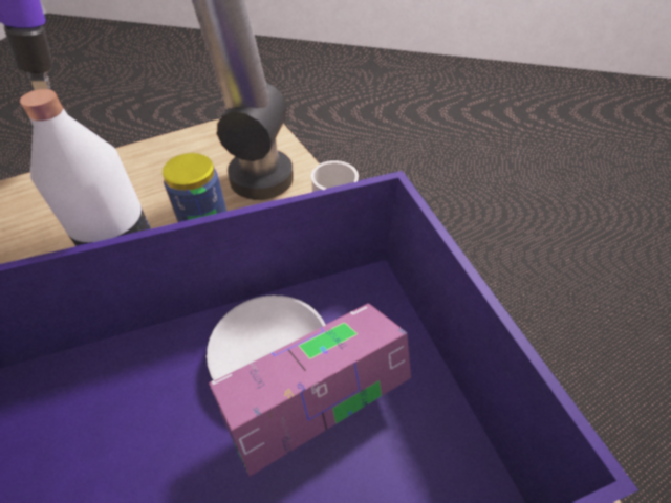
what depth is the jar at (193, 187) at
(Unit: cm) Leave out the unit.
59.9
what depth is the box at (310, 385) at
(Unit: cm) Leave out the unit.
41.4
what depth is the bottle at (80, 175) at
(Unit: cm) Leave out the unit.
43.6
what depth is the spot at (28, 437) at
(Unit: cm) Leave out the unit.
49.7
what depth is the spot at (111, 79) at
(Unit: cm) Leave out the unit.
238.6
